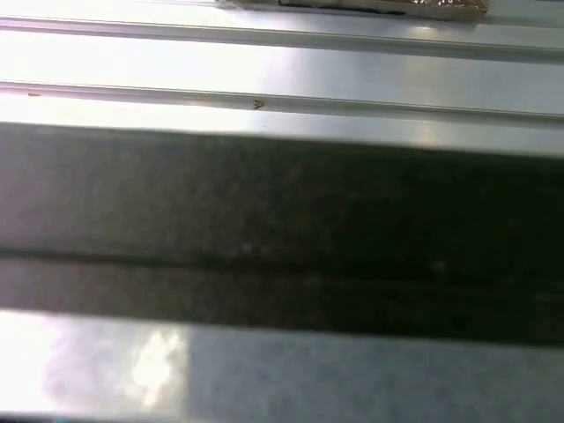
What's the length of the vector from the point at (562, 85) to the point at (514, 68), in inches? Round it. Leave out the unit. 1
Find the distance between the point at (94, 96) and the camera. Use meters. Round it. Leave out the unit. 0.21
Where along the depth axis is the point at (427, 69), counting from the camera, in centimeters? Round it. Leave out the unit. 21
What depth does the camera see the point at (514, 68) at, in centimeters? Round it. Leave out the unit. 20
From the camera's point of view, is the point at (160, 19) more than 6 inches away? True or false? True.
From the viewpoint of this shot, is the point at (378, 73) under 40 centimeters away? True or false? True.
